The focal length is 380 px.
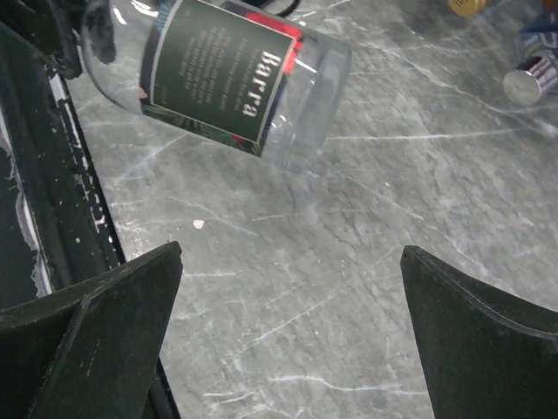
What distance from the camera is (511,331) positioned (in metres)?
0.068

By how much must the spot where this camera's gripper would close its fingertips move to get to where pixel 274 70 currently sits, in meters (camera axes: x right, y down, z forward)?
(-0.006, -0.096, 0.063)

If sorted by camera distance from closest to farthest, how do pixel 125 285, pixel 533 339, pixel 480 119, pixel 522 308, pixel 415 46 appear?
pixel 533 339, pixel 522 308, pixel 125 285, pixel 480 119, pixel 415 46

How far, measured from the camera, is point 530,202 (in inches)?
13.65

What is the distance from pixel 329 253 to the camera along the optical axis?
344 millimetres

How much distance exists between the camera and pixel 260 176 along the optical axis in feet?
1.203

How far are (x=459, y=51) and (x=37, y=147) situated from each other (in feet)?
1.459

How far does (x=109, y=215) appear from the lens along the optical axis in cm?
36.4

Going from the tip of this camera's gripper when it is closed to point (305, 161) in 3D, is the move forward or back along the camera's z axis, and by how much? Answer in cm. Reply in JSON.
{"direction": "forward", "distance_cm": 8.5}

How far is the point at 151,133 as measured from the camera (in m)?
0.384

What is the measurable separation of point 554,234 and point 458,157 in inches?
4.47

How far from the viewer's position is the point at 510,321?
73 millimetres

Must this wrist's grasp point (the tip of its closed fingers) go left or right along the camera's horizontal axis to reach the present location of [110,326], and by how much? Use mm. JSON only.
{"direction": "left", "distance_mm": 48}

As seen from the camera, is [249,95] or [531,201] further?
[531,201]

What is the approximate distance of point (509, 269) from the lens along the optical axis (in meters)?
0.332

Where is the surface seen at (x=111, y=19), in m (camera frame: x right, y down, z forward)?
(-0.097, -0.110, 0.225)

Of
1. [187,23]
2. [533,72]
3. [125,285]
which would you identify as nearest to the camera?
[125,285]

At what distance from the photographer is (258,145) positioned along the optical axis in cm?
23.3

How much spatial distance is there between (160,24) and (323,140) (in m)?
0.112

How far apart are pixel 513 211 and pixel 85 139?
424 mm

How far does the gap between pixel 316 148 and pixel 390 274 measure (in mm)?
161

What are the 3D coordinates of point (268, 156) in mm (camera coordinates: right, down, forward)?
(-6, -33, 239)

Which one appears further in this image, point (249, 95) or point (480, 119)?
point (480, 119)

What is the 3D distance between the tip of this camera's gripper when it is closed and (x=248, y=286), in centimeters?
19.9

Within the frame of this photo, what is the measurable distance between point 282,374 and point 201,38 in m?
0.261

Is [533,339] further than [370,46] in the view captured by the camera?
No

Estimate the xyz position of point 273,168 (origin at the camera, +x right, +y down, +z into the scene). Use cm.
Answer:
(-0.5, -3.9, 36.8)
